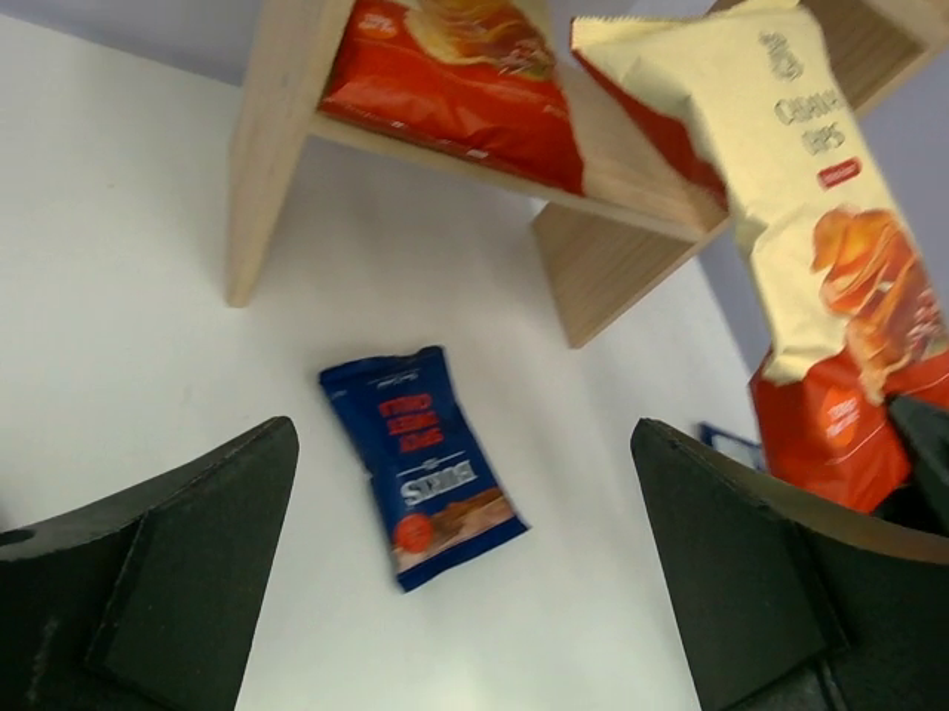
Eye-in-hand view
Is the bag at (452, 77) located on the left relative to the gripper in this image? Answer yes or no.
Answer: yes
The bag at (452, 77) — how far ahead of the fingertips along the approach axis? Answer in meters. Tell me briefly.
Answer: Around 0.295 metres forward.
